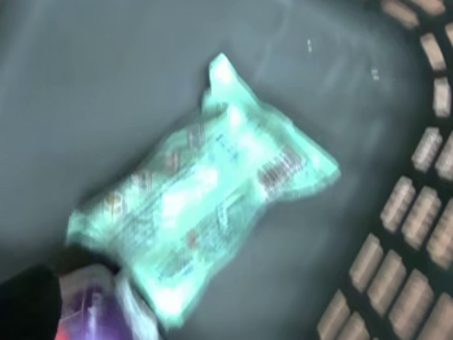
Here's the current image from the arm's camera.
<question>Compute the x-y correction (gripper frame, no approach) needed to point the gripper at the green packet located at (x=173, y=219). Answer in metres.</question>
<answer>Left: 0.047 m / down: 0.068 m</answer>
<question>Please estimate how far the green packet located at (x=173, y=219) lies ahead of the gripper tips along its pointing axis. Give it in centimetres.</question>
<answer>11.5 cm</answer>
